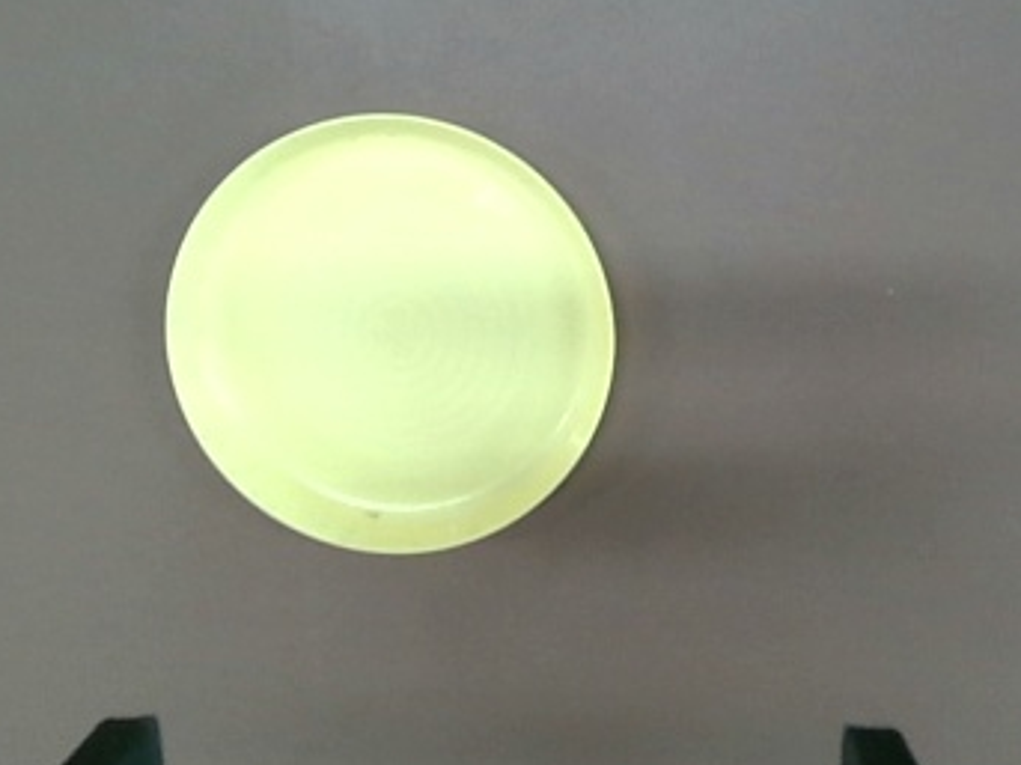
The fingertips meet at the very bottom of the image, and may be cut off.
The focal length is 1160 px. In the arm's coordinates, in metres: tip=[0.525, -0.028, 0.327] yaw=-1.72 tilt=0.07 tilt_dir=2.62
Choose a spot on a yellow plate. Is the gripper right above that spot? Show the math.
Yellow plate: at (391, 334)
Spot straight below the gripper: (574, 332)
Error right in the image ≈ -0.078 m
Error up in the image ≈ -0.001 m
Image right, in the arm's axes = (cos(yaw), sin(yaw)) = (cos(-1.72), sin(-1.72)) = (-0.149, -0.989)
Image up, in the arm's axes = (-sin(yaw), cos(yaw)) = (0.989, -0.149)
Move = error right × image right + error up × image up = -0.078 × (-0.149, -0.989) + (-0.001) × (0.989, -0.149) = (0.011, 0.077) m
Target = tip + move = (0.525, -0.028) + (0.011, 0.077) = (0.536, 0.049) m
Distance to move = √(0.011² + 0.077²) = 0.078 m
Lined up (within 0.02 m)? 0.078 ≥ 0.02, so no
